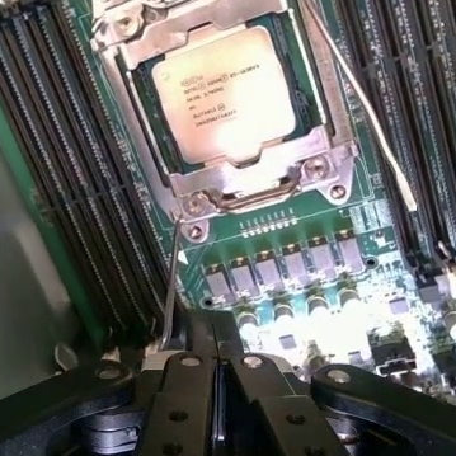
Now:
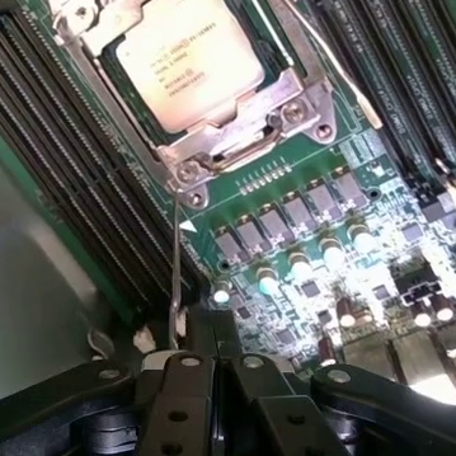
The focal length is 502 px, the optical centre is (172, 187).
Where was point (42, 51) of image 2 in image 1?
[74, 51]
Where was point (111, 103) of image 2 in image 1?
[132, 119]
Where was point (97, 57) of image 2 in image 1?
[130, 71]
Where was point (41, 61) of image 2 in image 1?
[70, 61]
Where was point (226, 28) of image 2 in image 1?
[269, 72]
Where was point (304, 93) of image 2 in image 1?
[329, 152]
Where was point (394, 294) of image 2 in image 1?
[369, 362]
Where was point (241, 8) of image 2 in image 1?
[287, 56]
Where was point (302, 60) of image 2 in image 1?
[334, 119]
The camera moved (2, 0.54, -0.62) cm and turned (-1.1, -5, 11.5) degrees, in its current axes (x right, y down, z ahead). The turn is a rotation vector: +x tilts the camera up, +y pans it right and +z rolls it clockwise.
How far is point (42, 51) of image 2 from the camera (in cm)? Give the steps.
Match in image 1: (74, 51)
Lens distortion: small
With the camera's turn undone = (74, 51) rotated by (1.1, 5, -11.5) degrees = (92, 61)
Shift in x = 92 − 42 = 50 px
Pixels from centre = 92 − 172 = -80 px
Depth = (focal length × move right − pixels from centre × move ahead) / shift = (502 × 2 − (-80) × (-0.62)) / 50 = (1004 − 49.6) / 50 = 954.4 / 50 = 19.1 cm
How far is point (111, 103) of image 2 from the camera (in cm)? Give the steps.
Match in image 1: (132, 119)
Lens distortion: small
With the camera's turn undone = (132, 119) rotated by (1.1, 5, -11.5) degrees = (162, 114)
Shift in x = 162 − 111 = 51 px
Pixels from centre = 162 − 172 = -10 px
Depth = (focal length × move right − pixels from centre × move ahead) / shift = (502 × 2 − (-10) × (-0.62)) / 51 = (1004 − 6.2) / 51 = 997.8 / 51 = 19.6 cm
